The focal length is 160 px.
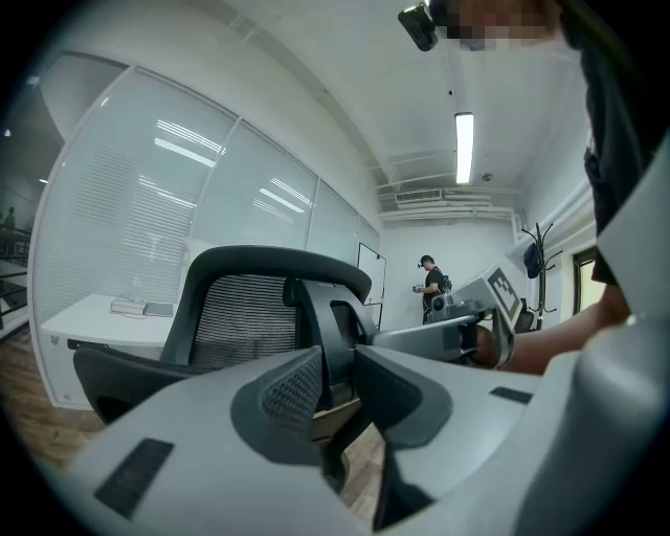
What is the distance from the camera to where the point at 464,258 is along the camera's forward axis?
255.4cm

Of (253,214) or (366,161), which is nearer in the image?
(253,214)

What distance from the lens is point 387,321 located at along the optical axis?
3081 mm

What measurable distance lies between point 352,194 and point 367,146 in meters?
0.930

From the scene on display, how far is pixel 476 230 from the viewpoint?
2.474 meters

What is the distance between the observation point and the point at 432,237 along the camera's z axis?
2940mm

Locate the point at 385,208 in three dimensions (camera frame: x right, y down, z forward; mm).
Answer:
(1142, -1342, 3385)

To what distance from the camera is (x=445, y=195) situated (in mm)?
2496

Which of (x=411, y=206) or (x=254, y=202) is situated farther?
(x=411, y=206)

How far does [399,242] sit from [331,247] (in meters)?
1.909

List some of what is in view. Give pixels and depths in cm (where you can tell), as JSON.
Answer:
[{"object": "chair", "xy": [332, 324], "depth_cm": 11.8}, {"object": "person", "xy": [430, 288]}]

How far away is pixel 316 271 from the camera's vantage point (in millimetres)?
148

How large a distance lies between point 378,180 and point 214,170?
3.014 meters

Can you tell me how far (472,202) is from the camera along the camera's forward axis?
2.249 m

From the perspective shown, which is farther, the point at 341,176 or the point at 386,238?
the point at 386,238

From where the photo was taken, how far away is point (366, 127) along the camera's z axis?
1.802 metres

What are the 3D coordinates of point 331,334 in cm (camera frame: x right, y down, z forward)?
(-0.3, 5.0, 11.2)

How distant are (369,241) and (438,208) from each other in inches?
58.38
